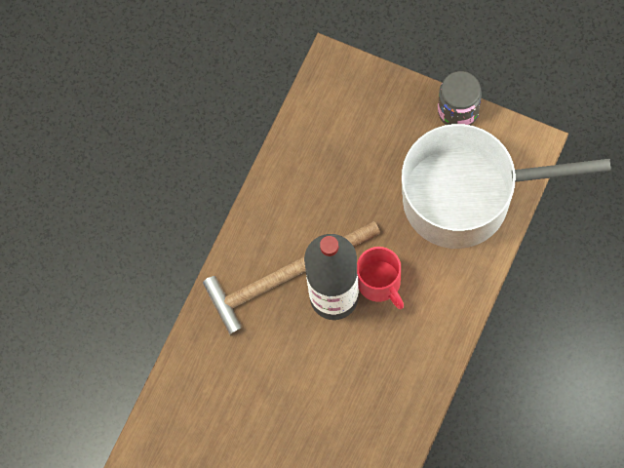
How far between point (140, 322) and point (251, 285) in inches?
30.57

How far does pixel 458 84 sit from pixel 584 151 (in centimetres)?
86.9

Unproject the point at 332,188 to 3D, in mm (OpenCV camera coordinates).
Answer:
(39, -83, 3159)

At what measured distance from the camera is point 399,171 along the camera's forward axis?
3.164 m

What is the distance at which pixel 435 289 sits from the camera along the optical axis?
3.093 meters

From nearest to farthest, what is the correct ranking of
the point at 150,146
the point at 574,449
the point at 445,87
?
the point at 445,87 < the point at 574,449 < the point at 150,146

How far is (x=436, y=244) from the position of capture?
3.114 m

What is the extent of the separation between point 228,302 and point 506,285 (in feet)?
3.046

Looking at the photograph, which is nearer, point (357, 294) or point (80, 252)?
point (357, 294)

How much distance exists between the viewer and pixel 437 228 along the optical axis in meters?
3.021

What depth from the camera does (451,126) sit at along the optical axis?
10.056ft

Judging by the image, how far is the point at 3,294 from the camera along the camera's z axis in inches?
151.03

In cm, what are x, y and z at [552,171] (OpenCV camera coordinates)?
(42.2, -11.0, 301.9)

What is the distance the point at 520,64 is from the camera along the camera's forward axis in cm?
395.9

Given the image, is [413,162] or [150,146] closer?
[413,162]

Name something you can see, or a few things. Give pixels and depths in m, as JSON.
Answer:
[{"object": "bottle", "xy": [331, 276], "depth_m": 2.848}, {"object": "mug", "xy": [379, 275], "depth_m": 3.100}]

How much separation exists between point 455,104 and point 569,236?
841 mm

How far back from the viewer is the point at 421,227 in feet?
10.081
